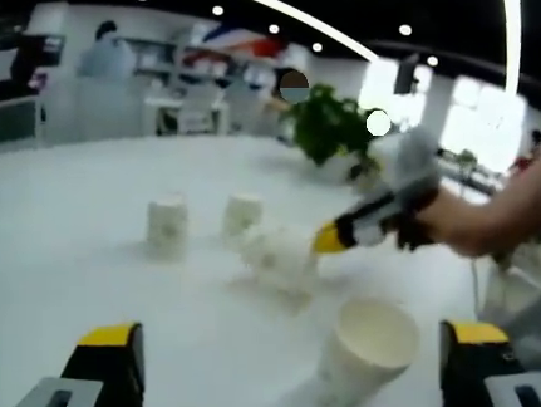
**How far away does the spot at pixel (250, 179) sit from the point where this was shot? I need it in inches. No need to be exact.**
29

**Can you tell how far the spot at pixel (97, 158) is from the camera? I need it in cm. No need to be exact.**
69

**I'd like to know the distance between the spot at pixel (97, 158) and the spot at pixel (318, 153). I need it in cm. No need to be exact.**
68

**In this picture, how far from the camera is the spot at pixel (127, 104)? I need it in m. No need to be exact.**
0.95

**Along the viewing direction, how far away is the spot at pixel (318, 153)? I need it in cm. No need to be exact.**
79

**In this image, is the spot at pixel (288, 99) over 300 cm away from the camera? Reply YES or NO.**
NO

